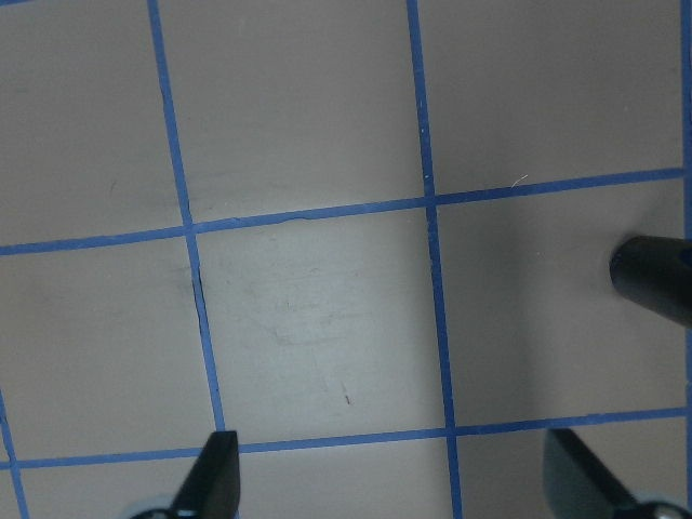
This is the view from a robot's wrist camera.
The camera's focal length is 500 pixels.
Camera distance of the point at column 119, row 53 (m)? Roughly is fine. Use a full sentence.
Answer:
In this image, the depth of the point at column 119, row 53 is roughly 0.48 m.
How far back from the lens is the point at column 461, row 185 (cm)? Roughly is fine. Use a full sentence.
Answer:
The z-distance from the camera to the point at column 461, row 185 is 48 cm.
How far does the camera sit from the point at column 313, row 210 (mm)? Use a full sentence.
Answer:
The distance from the camera to the point at column 313, row 210 is 490 mm.
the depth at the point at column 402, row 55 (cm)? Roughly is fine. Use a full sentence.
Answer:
The depth of the point at column 402, row 55 is 46 cm.
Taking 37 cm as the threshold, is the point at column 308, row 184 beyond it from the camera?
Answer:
Yes.
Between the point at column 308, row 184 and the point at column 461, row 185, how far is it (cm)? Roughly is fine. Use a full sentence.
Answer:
The point at column 308, row 184 lies at a distance from the point at column 461, row 185 of about 15 cm.
